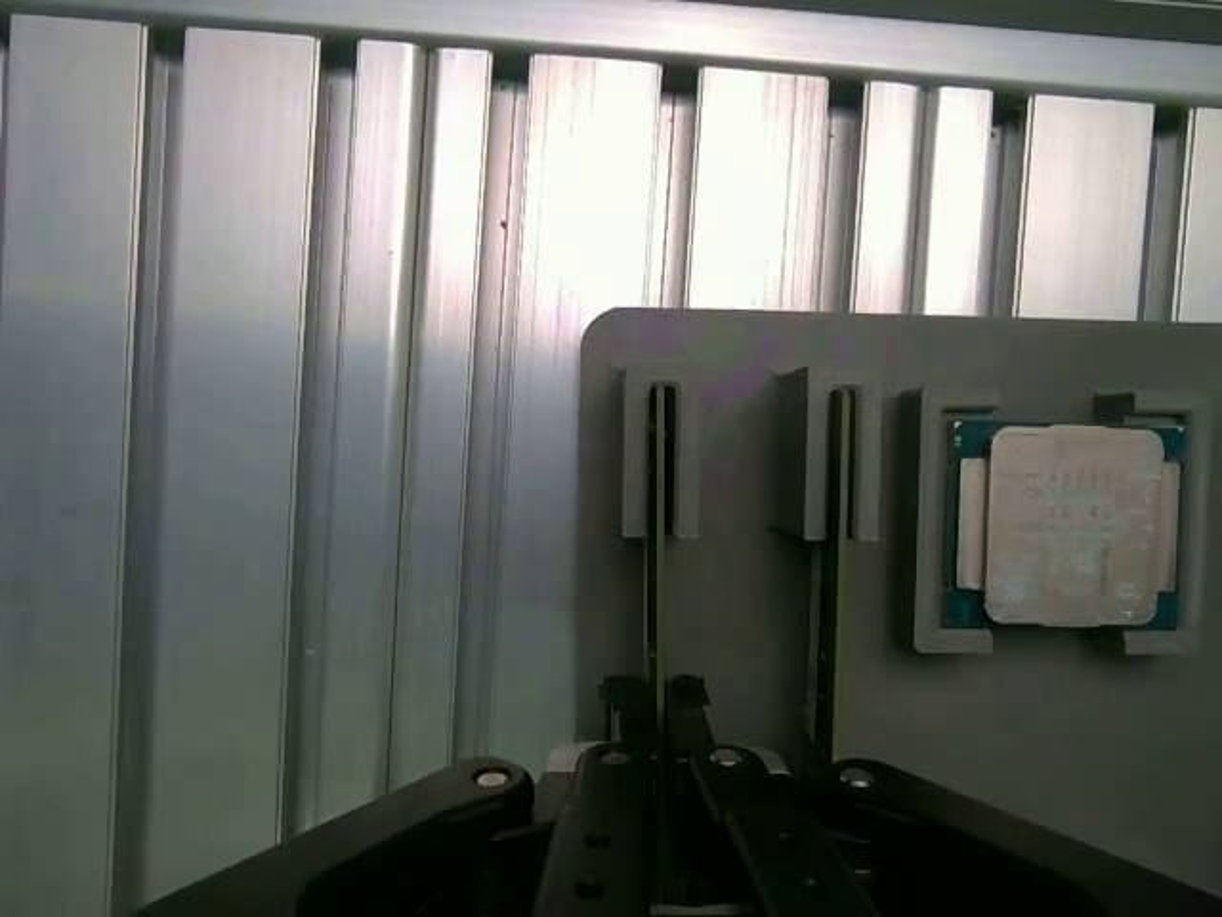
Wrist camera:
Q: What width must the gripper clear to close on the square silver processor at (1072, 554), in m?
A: 0.038
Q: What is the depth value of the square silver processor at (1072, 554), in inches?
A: 6.3
